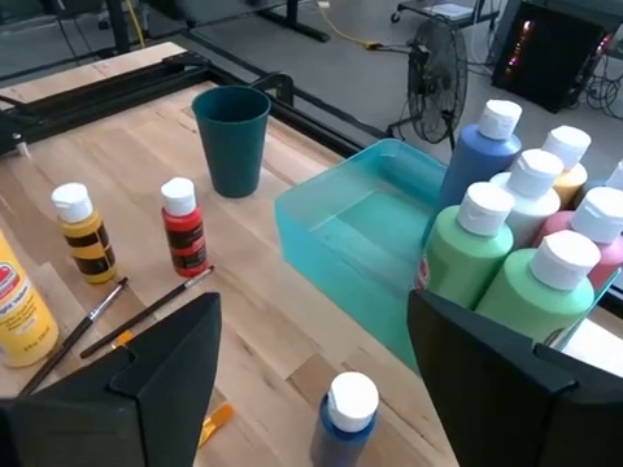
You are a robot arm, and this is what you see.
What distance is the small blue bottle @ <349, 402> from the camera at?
The depth is 227 mm.
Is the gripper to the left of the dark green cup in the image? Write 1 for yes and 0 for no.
0
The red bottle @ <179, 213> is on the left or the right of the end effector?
Hmm, left.
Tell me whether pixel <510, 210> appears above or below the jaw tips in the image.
In the image, pixel <510, 210> is above the jaw tips.
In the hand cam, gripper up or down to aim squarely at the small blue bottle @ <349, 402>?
Needs to go down.
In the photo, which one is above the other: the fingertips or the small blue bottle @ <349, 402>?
The fingertips appear above the small blue bottle @ <349, 402> in the photo.
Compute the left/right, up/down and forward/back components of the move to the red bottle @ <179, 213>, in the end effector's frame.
It's 98 mm left, 53 mm down and 243 mm forward in the gripper's frame.
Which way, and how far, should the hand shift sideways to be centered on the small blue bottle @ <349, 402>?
It's 25 mm right.
